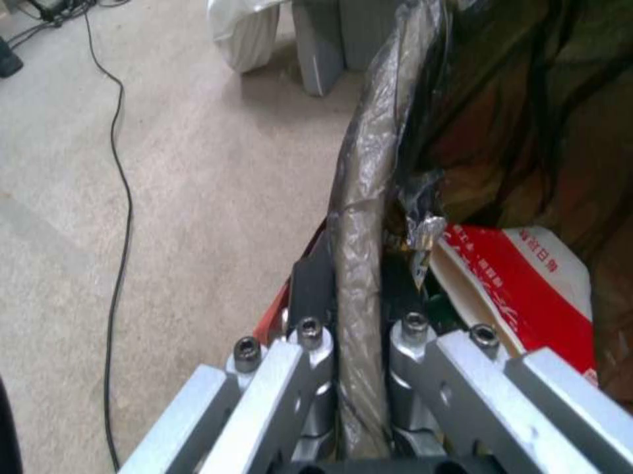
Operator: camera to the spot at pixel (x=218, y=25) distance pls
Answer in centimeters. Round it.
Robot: 59 cm.
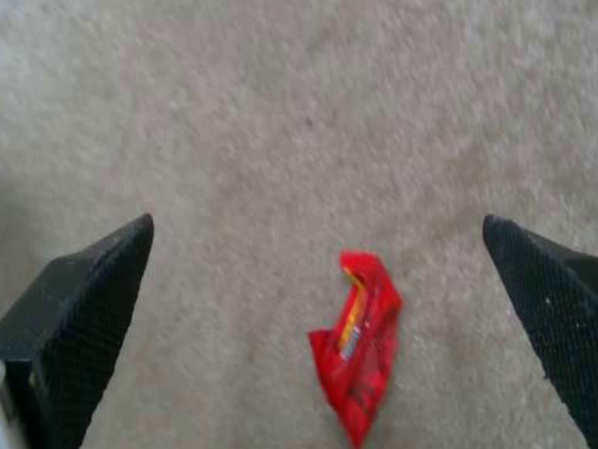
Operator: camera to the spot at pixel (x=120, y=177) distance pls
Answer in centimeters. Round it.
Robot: 26 cm.
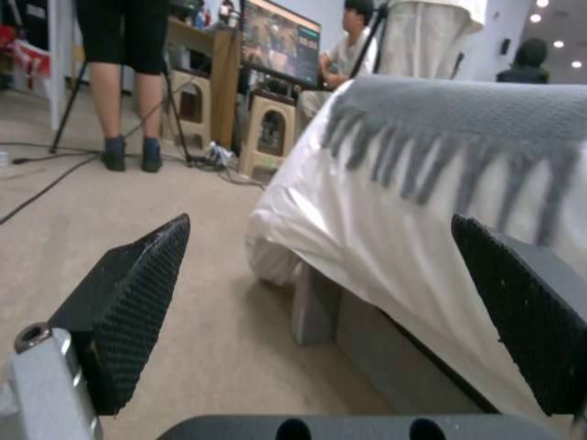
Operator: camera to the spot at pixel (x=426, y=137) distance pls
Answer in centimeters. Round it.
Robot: 37 cm.
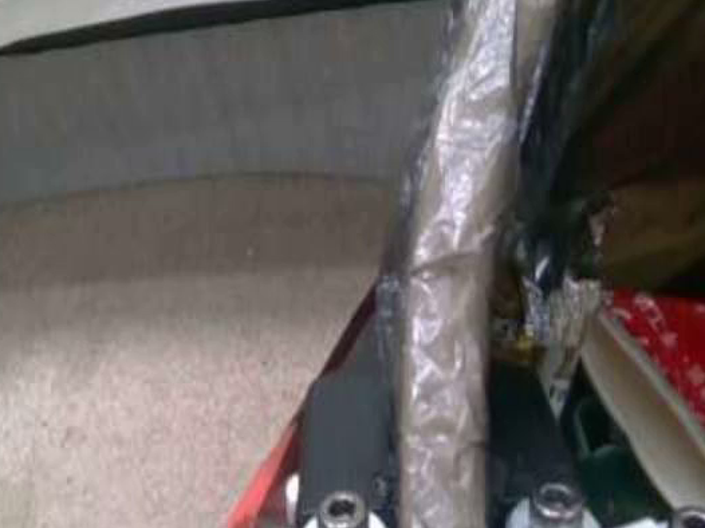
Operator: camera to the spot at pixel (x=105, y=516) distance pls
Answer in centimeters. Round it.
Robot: 43 cm.
